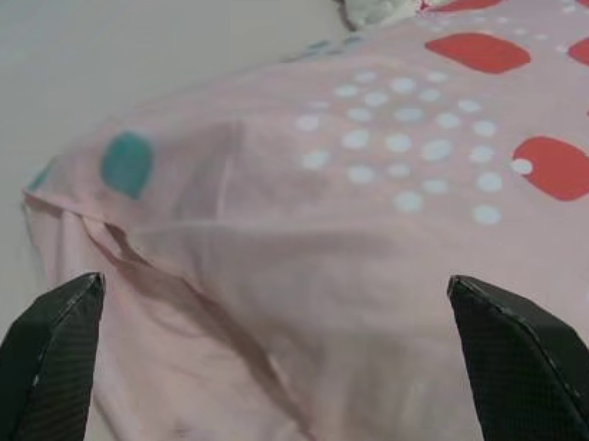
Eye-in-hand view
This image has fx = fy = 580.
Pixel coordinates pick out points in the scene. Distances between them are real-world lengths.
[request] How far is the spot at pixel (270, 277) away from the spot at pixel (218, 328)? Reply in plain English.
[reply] The spot at pixel (270, 277) and the spot at pixel (218, 328) are 7.3 cm apart.
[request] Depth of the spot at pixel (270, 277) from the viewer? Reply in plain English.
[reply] The estimated depth of the spot at pixel (270, 277) from the camera is 30.0 cm.
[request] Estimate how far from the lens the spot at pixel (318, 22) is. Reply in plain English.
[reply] From where the picture was taken, the spot at pixel (318, 22) is about 70.4 cm away.
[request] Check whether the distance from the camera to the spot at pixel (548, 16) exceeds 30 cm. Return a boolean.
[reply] true
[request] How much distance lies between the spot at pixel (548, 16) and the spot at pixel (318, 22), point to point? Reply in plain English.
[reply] The straight-line distance between the spot at pixel (548, 16) and the spot at pixel (318, 22) is 31.8 cm.
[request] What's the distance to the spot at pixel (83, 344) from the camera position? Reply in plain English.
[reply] From where the picture was taken, the spot at pixel (83, 344) is about 9.7 cm away.
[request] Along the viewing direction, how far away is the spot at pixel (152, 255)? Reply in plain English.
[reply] The z-distance from the camera to the spot at pixel (152, 255) is 33.2 cm.
